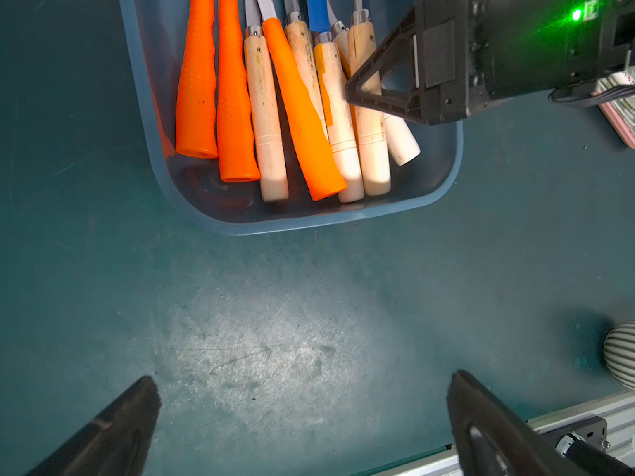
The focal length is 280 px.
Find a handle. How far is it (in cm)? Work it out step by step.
Pixel: (196, 143)
Opposite edges: (179, 79), (216, 78)
Apparent size = sqrt((216 - 179)^2 + (79 - 78)^2) = 37 px
True size ≈ 2.8 cm
Depth = focal length * true size / apparent size = 280 * 2.8 / 37 = 21.2 cm
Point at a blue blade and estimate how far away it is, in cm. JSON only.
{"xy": [317, 28], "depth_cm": 24.2}
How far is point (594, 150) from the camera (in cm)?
42.4
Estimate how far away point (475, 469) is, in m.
0.08
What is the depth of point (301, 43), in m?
0.24
